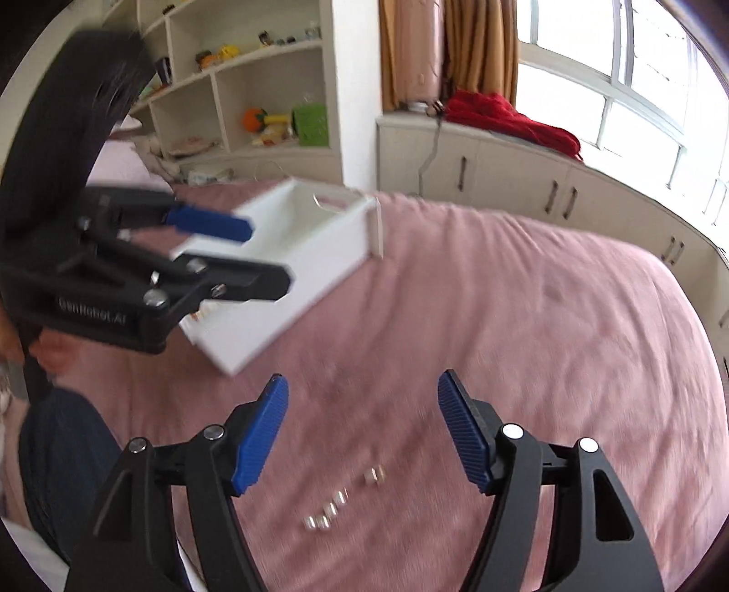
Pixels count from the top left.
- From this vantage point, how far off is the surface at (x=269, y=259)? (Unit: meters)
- 0.450 m.
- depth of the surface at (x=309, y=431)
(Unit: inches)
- 10.2 in.
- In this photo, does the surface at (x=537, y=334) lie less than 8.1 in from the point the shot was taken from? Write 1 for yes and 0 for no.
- 0
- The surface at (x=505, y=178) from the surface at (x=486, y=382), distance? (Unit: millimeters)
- 843 mm.
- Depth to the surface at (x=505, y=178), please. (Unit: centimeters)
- 82.6 cm.
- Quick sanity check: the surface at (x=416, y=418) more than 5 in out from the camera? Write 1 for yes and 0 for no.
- 1
